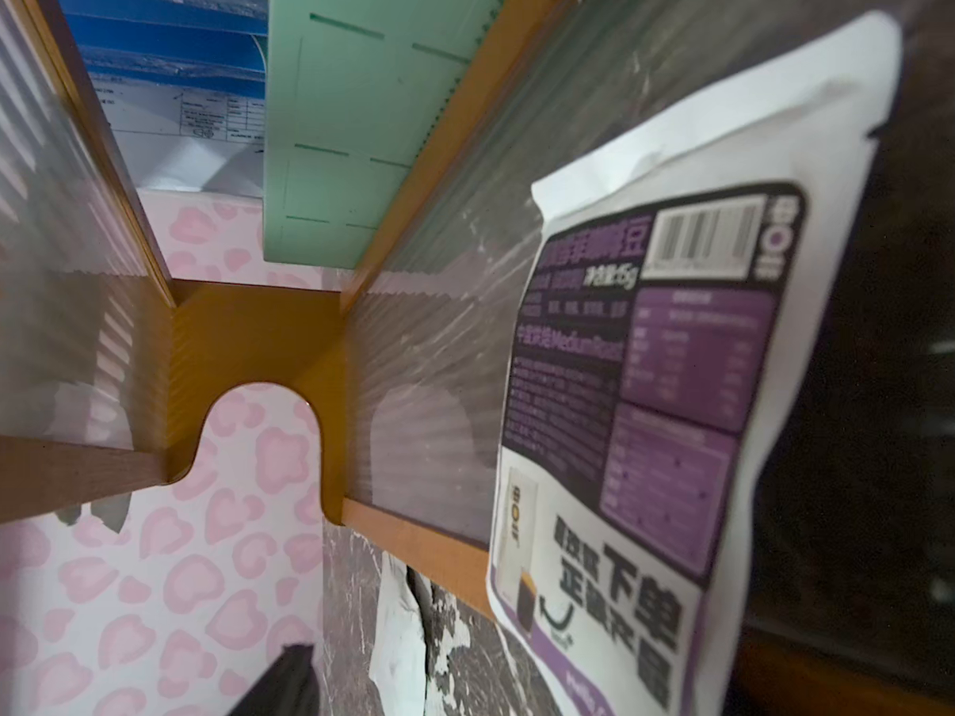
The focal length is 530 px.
**Given the wrist camera frame, should the end effector be moved up or down to point directly at the white-backed pouch located at <700, 217>?**
up

**the depth at the white-backed pouch located at <700, 217> (centimeters)?**
8.4 centimeters

**How far do the fingertips need to slide left or right to match up with the white-backed pouch located at <700, 217> (centimeters)?**
right 3.2 centimeters

